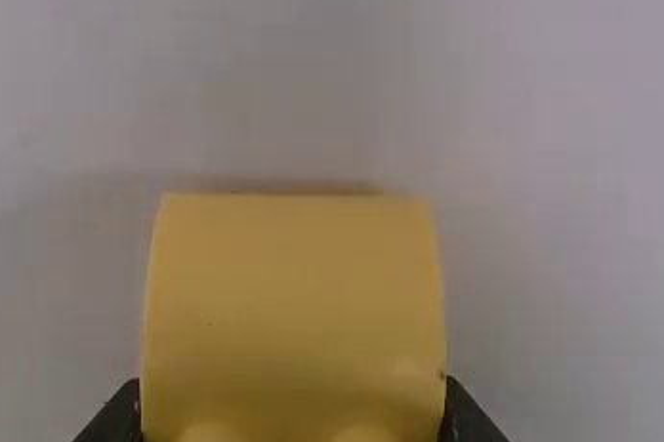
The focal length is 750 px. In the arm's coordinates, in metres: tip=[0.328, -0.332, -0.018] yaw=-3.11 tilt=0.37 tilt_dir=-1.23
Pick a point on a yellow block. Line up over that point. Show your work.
Yellow block: pixel (294, 296)
Going straight down, the gripper lands at: (281, 419)
Offset right in the image ≈ 0.003 m
Offset up in the image ≈ 0.020 m
Image right, in the arm's axes = (cos(yaw), sin(yaw)) = (cos(-3.11), sin(-3.11)) = (-1.000, -0.032)
Image up, in the arm's axes = (-sin(yaw), cos(yaw)) = (0.032, -1.000)
Move = offset right × image right + offset up × image up = 0.003 × (-1.000, -0.032) + 0.020 × (0.032, -1.000) = (-0.002, -0.020) m
Target = tip + move = (0.328, -0.332) + (-0.002, -0.020) = (0.326, -0.352) m
Distance to move = √((-0.002)² + (-0.020)²) = 0.02010 m
Already lined up (within 0.02 m)? 0.02010 ≥ 0.02, so no
